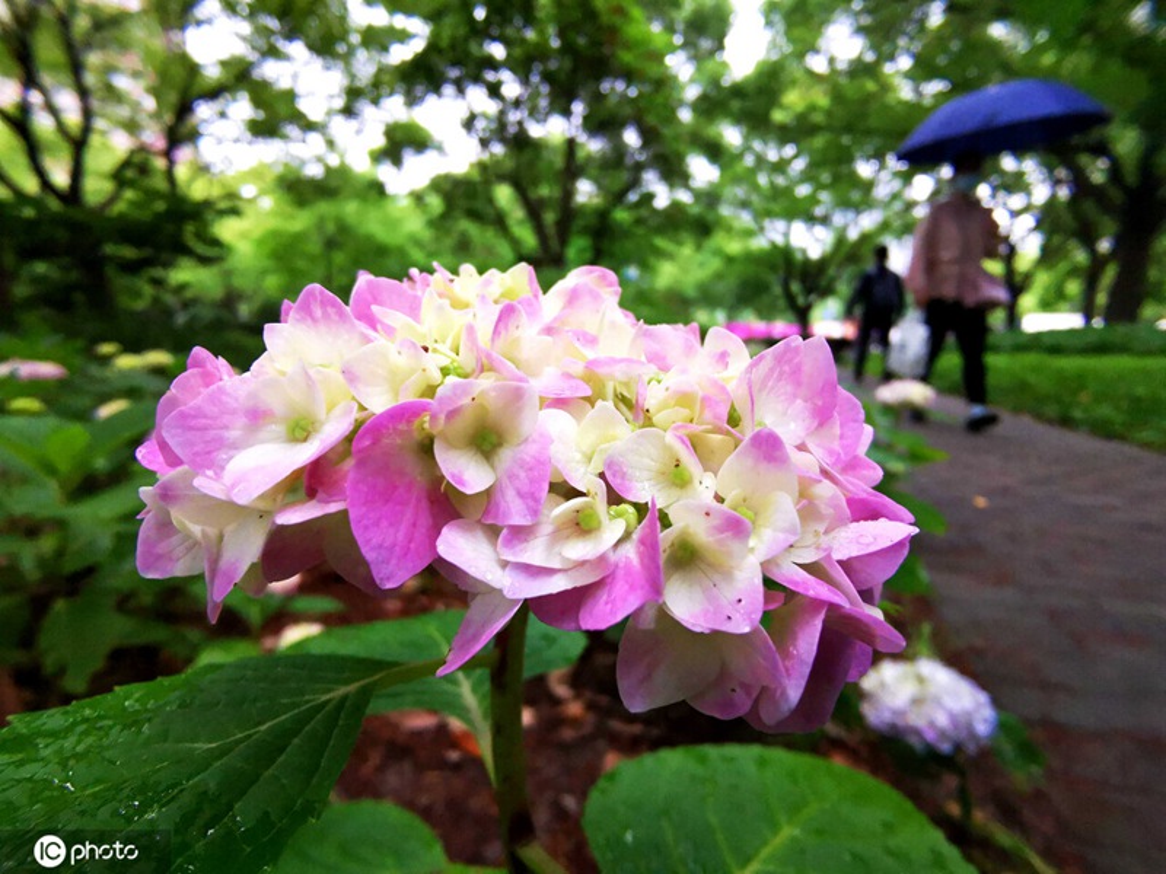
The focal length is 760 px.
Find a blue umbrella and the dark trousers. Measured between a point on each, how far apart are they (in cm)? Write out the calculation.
Blue umbrella: pixel (1002, 121), depth: about 350.5 cm
Dark trousers: pixel (967, 341), depth: about 444.4 cm
Offset in the image plane: about 94.4 cm
Depth offset = 444.4 - 350.5 = 93.9 cm
Total distance = sqrt(offset in the image plane^2 + depth offset^2) = sqrt(94.4^2 + 93.9^2) = 133.1 cm
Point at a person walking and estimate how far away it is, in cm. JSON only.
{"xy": [959, 281], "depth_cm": 433.5}
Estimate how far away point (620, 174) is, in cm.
543.8
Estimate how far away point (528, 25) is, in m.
4.304
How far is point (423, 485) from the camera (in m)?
0.838
